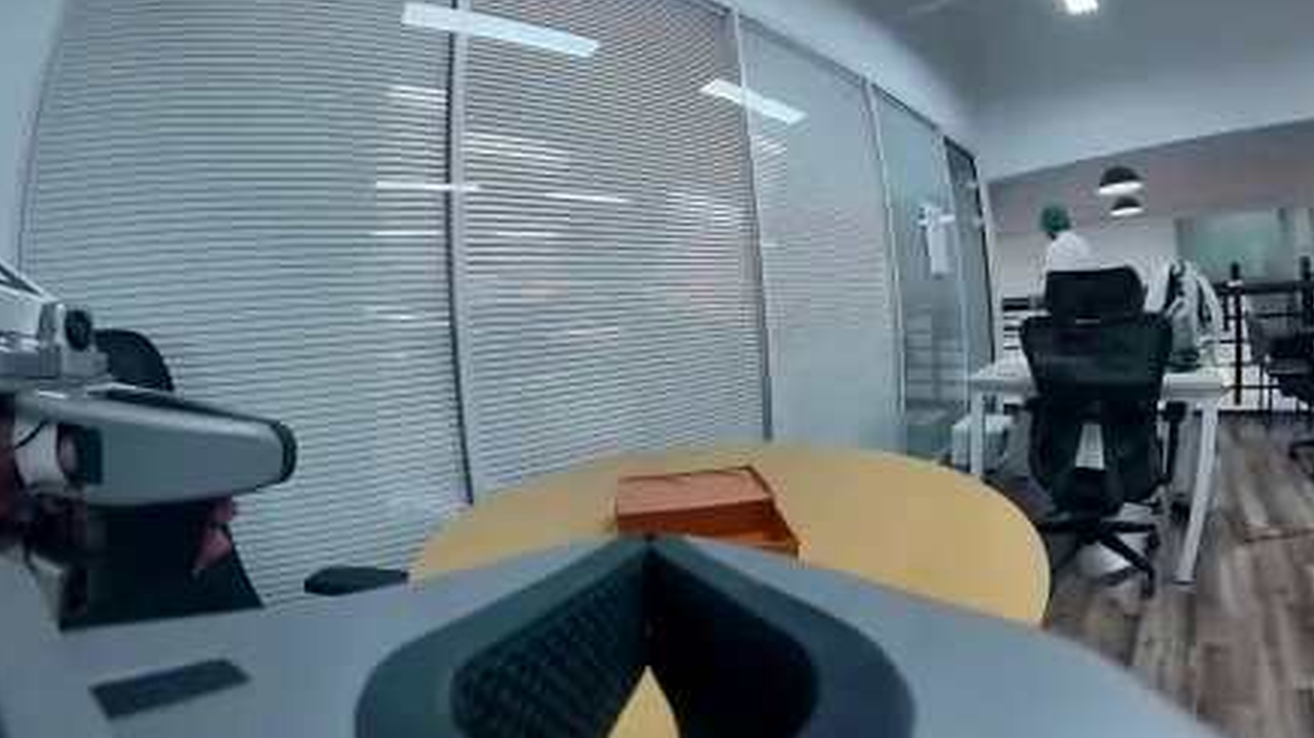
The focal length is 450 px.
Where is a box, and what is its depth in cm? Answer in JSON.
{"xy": [721, 501], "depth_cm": 64.4}
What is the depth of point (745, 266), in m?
1.679
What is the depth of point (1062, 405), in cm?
126.4
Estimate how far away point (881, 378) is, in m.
2.230
